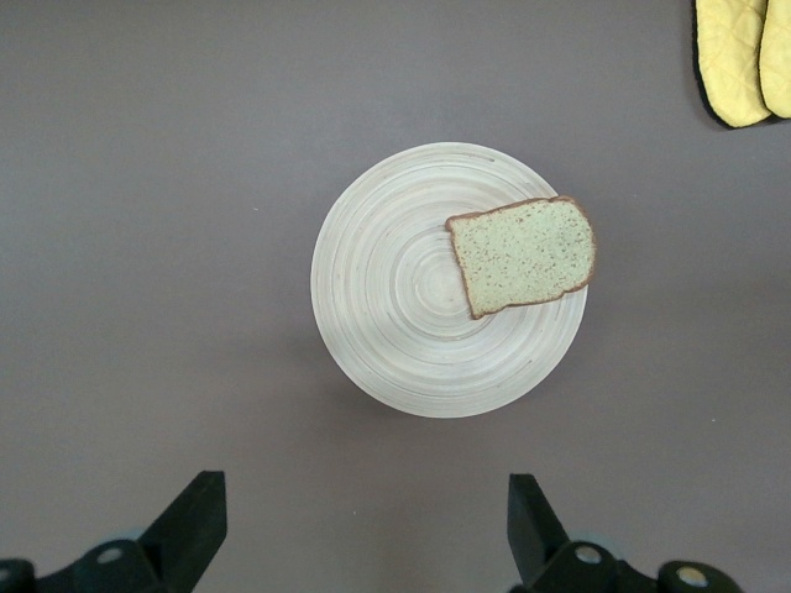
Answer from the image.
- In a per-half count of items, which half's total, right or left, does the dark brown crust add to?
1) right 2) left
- 1)
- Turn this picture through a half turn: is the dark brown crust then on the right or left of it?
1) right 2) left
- 2)
